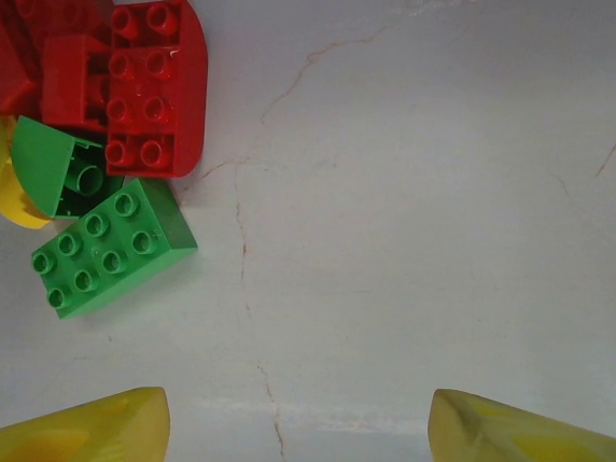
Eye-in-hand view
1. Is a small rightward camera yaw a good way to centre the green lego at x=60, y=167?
no
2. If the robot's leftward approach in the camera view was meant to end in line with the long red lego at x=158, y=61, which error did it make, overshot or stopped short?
stopped short
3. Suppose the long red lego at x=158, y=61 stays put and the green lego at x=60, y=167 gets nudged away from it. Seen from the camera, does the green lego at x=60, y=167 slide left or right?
left
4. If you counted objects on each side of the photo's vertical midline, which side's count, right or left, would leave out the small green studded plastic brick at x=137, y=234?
right
